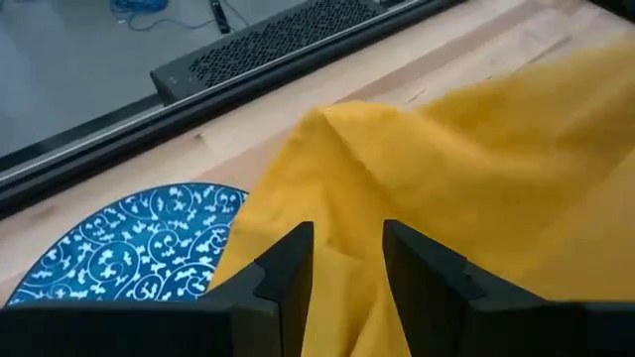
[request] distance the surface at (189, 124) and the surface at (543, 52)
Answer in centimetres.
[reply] approximately 47.3 cm
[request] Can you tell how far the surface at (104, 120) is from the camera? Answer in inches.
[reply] approximately 52.7 in
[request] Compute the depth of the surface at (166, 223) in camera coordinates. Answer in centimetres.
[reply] approximately 26.4 cm
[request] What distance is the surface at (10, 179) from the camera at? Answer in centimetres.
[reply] approximately 27.0 cm
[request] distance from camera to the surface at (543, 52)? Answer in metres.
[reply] approximately 0.441 m
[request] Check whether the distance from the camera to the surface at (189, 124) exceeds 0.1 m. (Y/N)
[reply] Y
